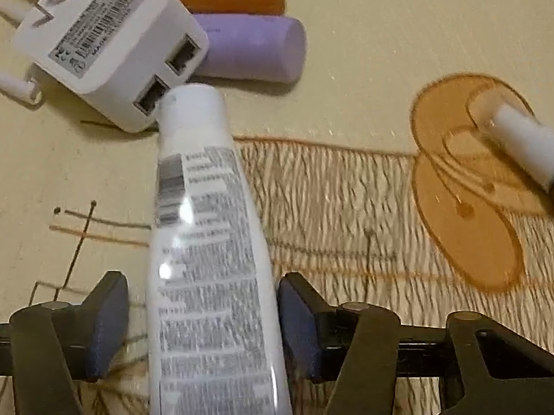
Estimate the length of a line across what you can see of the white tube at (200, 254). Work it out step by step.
Actual span ≈ 3.1 cm
Opposite edges: (149, 257), (269, 252)
Span in pixels = sqrt((269 - 149)^2 + (257 - 252)^2) = 120 px
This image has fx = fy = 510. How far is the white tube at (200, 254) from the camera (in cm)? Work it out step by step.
Depth = focal length * actual span / span in pixels = 510 * 3.1 / 120 = 13.2 cm
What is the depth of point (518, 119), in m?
0.18
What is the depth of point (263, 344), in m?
0.11
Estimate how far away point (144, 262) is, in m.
0.18
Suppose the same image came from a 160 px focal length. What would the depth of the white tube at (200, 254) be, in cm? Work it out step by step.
Depth = focal length * actual span / span in pixels = 160 * 3.1 / 120 = 4.1 cm
